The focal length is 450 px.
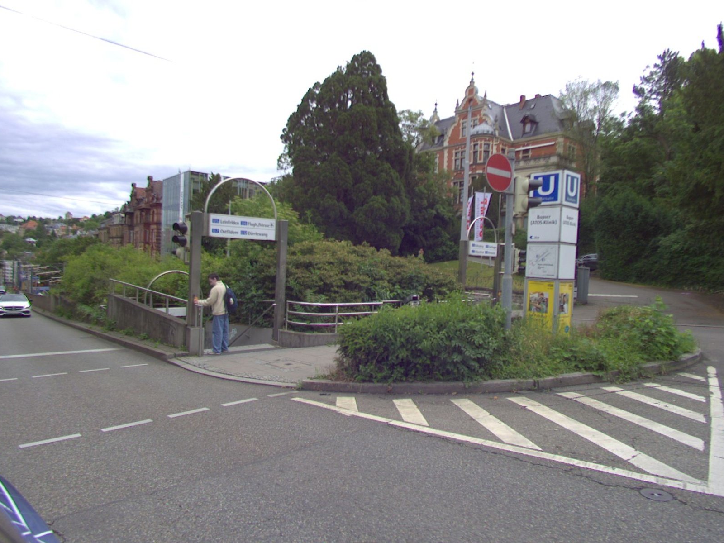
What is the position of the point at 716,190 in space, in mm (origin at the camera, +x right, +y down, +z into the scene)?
(15947, -3531, 20226)

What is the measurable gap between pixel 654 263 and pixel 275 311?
97.6ft

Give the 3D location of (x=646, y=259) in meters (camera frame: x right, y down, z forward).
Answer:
(20.00, -0.86, 31.63)

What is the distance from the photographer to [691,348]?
7.47 metres

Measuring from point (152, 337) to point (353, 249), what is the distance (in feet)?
19.9

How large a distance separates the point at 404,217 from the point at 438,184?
8689mm

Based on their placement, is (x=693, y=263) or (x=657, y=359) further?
(x=693, y=263)

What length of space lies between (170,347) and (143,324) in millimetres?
2617

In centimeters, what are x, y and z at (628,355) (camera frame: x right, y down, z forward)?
(420, 129, 710)

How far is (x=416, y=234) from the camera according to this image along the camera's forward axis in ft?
143

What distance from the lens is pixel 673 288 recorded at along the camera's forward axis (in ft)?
95.8

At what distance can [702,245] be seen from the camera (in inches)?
1118

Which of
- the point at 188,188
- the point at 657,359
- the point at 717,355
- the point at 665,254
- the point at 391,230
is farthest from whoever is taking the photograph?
the point at 188,188

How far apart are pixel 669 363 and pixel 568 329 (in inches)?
65.0

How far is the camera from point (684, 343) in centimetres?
767

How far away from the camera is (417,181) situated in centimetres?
4296

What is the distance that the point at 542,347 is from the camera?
7276 mm

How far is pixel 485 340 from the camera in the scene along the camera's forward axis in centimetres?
638

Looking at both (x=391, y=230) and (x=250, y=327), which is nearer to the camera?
(x=250, y=327)

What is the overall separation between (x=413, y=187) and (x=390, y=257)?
32647mm

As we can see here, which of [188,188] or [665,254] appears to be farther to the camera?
[188,188]

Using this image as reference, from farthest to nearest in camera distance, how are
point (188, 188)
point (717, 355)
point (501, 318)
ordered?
point (188, 188) > point (717, 355) > point (501, 318)

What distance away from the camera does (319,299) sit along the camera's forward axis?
11.6 meters
